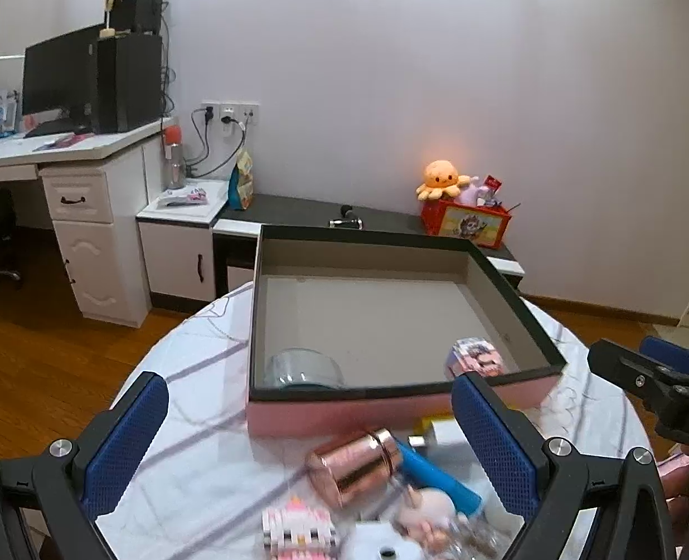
- Distance of the small doll at (x=426, y=512) relative to the rose-gold can at (x=353, y=466), in meters?
= 0.058
- Distance of the pink-white brick cat at (x=297, y=532) relative to the pink-walled box at (x=399, y=401), in meters?
= 0.113
- Distance of the blue pen-like stick at (x=438, y=476) relative to the spot at (x=343, y=542), in meters?
= 0.079
